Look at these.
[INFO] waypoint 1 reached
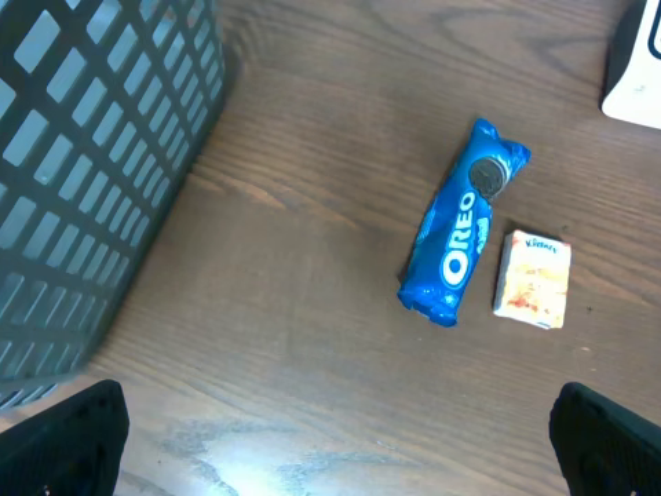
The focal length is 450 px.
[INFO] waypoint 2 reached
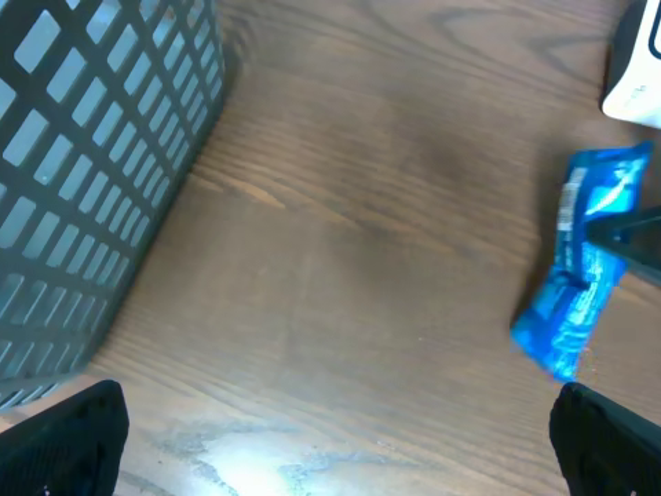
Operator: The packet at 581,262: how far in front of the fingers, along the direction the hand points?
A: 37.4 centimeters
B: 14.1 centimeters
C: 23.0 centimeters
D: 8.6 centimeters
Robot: C
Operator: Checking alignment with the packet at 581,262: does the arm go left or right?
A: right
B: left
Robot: A
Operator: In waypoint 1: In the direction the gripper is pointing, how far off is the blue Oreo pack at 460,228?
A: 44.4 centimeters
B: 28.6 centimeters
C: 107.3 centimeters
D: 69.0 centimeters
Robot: B
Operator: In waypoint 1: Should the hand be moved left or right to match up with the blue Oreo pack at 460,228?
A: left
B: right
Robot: B
